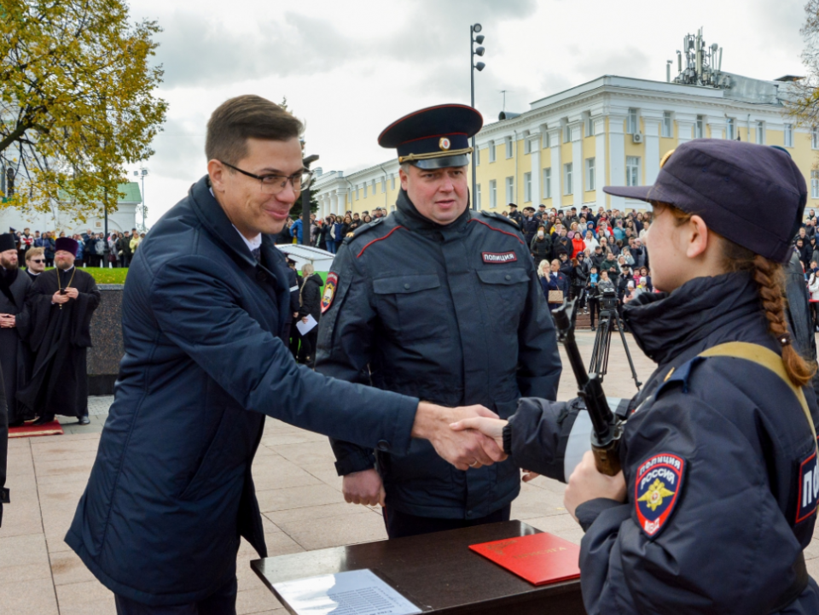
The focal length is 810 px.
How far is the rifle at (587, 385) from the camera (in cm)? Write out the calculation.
Opposite edges: (573, 299), (618, 472)
Actual size ≈ 33.3 cm
Size in the image = √((618 - 573)² + (472 - 299)²) = 179 px
Distance = focal length · actual size / size in the image = 810 · 33.3 / 179 = 150.7 cm
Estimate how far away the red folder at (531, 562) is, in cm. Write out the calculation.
Opposite edges: (468, 546), (579, 574)
Actual size ≈ 31.7 cm
Size in the image = √((579 - 468)² + (574 - 546)²) = 114 px
Distance = focal length · actual size / size in the image = 810 · 31.7 / 114 = 225.2 cm
